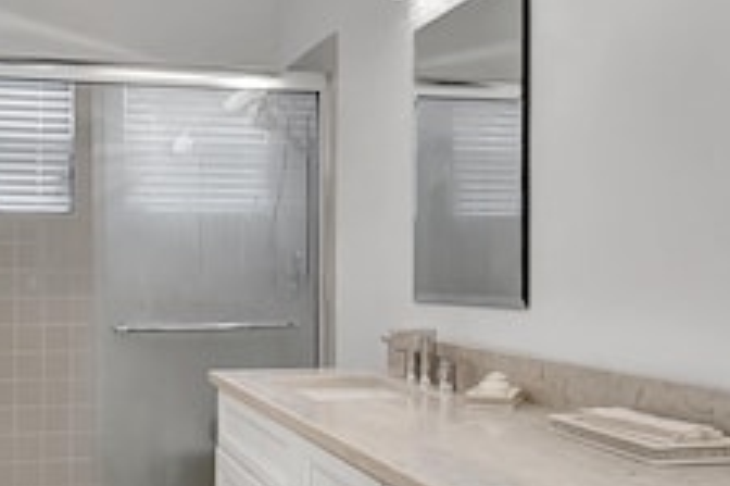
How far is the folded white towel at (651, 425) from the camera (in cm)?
152.5
